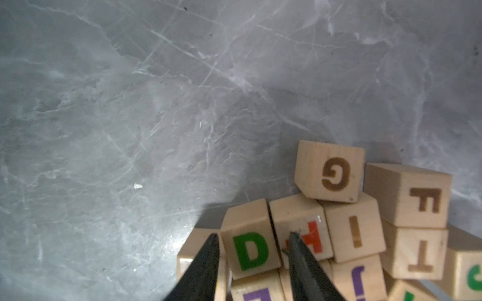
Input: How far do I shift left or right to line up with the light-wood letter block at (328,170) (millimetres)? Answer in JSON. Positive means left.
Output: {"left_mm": -45}
